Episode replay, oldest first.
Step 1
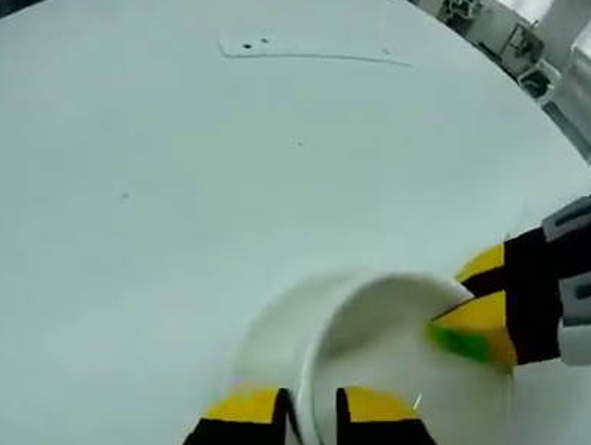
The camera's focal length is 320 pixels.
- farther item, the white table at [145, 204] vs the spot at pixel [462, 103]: spot at pixel [462, 103]
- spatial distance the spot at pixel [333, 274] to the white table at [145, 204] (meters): 0.14
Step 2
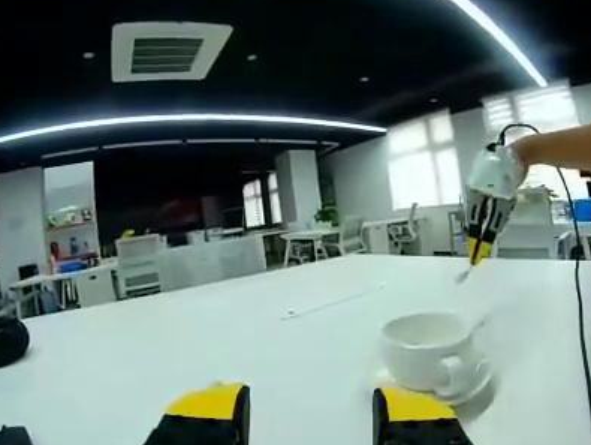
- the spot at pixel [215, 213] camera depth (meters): 5.48
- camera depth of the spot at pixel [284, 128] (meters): 5.15
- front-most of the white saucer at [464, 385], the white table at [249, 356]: white saucer
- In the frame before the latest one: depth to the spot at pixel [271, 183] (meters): 0.24
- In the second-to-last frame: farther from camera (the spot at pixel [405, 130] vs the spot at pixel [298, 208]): spot at pixel [405, 130]
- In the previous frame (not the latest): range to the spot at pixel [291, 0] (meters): 0.55
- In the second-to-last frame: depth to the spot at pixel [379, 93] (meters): 0.37
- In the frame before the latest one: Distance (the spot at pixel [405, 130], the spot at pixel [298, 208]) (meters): 0.18
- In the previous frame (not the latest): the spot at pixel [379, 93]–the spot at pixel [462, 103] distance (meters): 0.18
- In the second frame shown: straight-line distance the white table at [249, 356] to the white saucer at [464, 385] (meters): 0.33
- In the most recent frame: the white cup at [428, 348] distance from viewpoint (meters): 0.25
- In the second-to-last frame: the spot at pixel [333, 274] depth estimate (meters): 0.21
